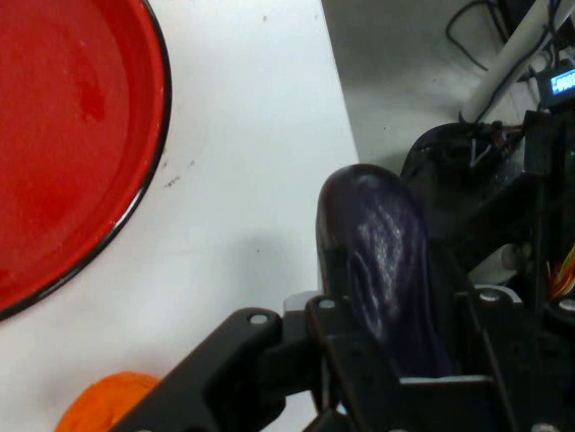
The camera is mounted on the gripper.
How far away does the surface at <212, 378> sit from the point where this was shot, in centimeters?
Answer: 12.2 centimeters.
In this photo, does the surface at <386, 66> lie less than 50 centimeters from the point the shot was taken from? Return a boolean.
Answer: False
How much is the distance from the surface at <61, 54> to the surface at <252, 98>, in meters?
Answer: 0.105 meters.
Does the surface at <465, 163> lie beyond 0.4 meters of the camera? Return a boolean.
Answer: True
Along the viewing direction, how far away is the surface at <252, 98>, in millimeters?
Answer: 345 millimeters.
